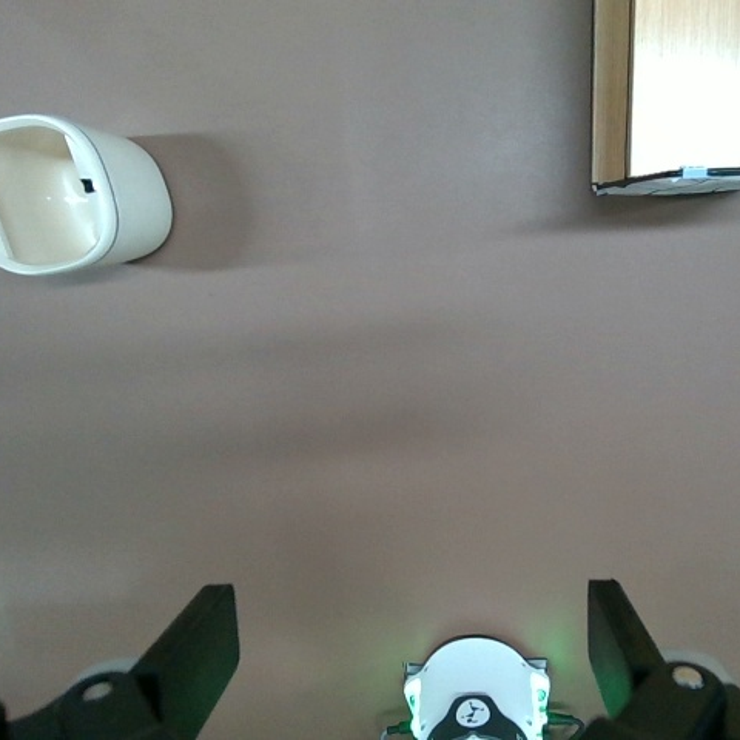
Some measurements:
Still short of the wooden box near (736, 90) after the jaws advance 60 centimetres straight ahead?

no

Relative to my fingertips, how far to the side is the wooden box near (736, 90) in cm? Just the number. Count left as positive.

-21.9

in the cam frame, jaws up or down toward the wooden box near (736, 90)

up

